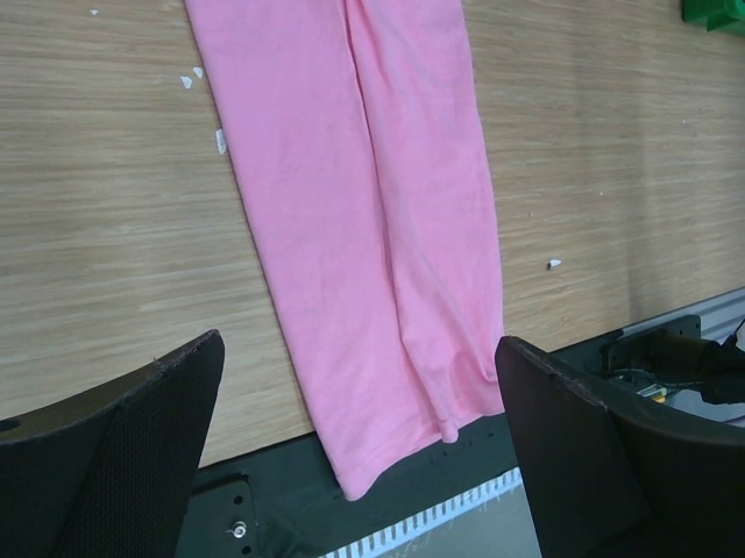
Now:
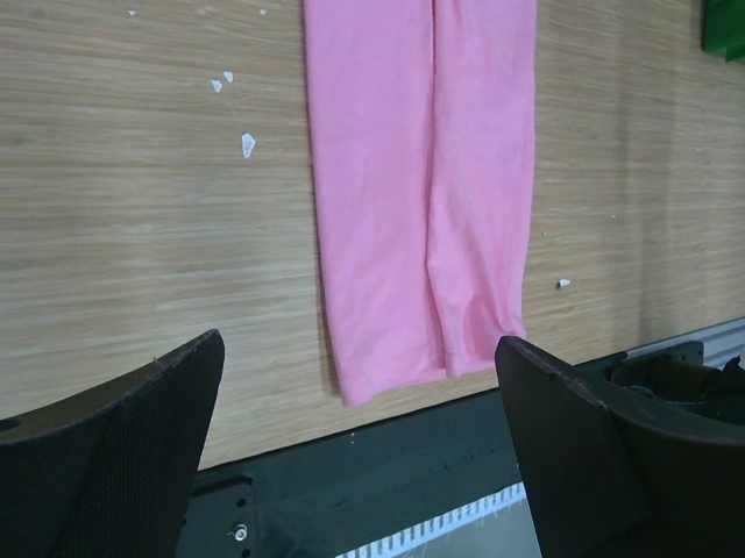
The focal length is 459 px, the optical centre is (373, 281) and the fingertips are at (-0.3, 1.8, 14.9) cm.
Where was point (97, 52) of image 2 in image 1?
[61, 54]
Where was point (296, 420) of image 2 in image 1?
[288, 415]
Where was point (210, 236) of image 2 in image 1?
[189, 234]
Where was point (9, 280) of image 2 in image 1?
out of view
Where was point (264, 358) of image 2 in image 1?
[253, 354]
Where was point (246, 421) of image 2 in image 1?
[238, 418]
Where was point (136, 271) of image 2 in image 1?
[118, 273]
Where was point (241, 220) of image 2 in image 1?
[220, 216]
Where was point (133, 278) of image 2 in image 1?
[114, 280]
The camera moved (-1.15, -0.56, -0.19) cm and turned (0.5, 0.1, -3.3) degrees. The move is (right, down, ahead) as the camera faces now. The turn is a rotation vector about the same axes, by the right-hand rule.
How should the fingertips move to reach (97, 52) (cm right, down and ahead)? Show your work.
Match in image 1: (61, 54)
Lens distortion: small
Without the rotation = (61, 54) rotated by (-0.5, -0.1, 3.3) degrees = (75, 41)
Parallax in x = 75 − 97 = -22 px
Pixels from centre = 75 − 373 = -298 px
Depth = (focal length × move right − pixels from centre × move ahead) / parallax = (459 × (-1.15) − (-298) × (-0.19)) / (-22) = (-527.85 − 56.62) / (-22) = -584.47 / (-22) = 26.6 cm
Right of the camera ≈ -16.3 cm
Down from the camera ≈ -13.5 cm
From the fingertips = (right, down, depth) − fingertips = (-16.3, -13.5, 26.6) − (-0.3, 1.8, 14.9) = (-16.0, -15.3, 11.7) cm
Between the fingers? no
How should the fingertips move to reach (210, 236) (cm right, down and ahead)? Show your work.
Match in image 1: (189, 234)
Lens distortion: small
Without the rotation = (189, 234) rotated by (-0.5, -0.1, 3.3) degrees = (191, 227)
Parallax in x = 191 − 210 = -19 px
Pixels from centre = 191 − 373 = -182 px
Depth = (focal length × move right − pixels from centre × move ahead) / parallax = (459 × (-1.15) − (-182) × (-0.19)) / (-19) = (-527.85 − 34.58) / (-19) = -562.43 / (-19) = 29.6 cm
Right of the camera = (x − centre x) × depth / focal length = (210 − 373) × 29.6 / 459 = -10.5 cm
Down from the camera = (y − centre y) × depth / focal length = (236 − 281) × 29.6 / 459 = -2.9 cm
From the fingertips = (right, down, depth) − fingertips = (-10.5, -2.9, 29.6) − (-0.3, 1.8, 14.9) = (-10.2, -4.7, 14.7) cm
Between the fingers? no
